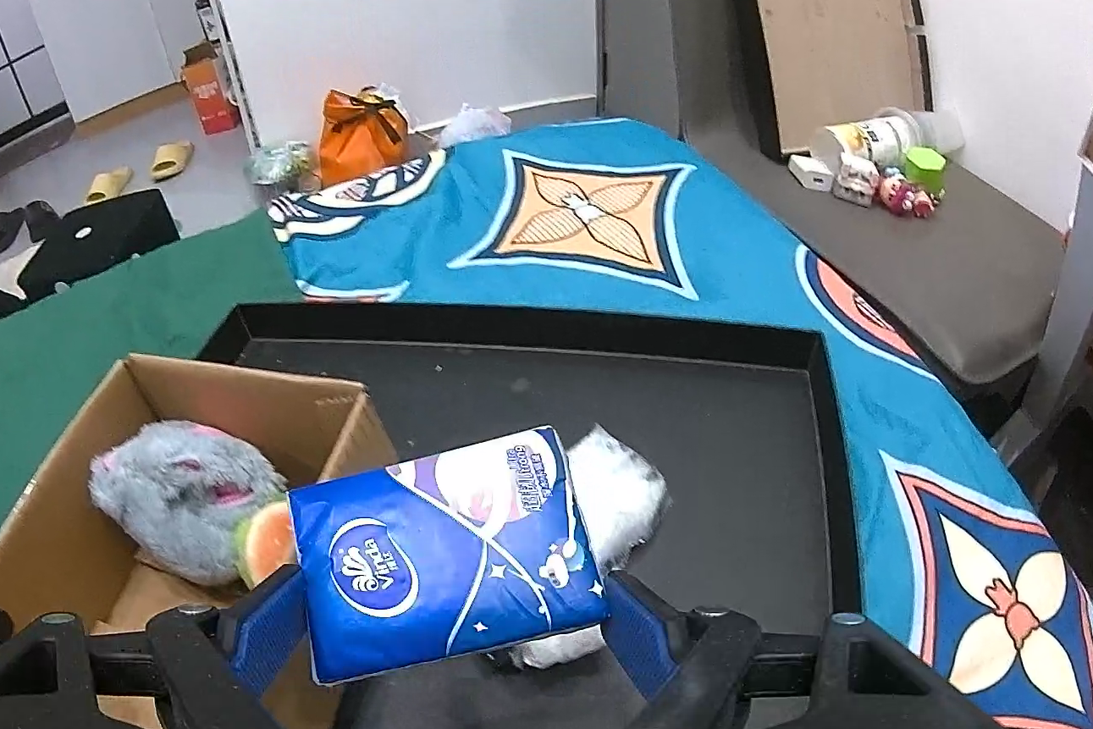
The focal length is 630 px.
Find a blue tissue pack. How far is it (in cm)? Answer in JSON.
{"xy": [445, 552], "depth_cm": 13.1}
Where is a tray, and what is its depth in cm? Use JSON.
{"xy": [776, 461], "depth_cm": 32.6}
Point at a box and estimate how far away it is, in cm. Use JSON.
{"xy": [39, 537], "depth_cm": 25.9}
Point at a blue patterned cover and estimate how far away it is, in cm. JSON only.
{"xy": [608, 223], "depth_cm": 49.0}
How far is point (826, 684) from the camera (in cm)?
6.6
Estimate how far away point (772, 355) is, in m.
0.361
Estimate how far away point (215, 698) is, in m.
0.066
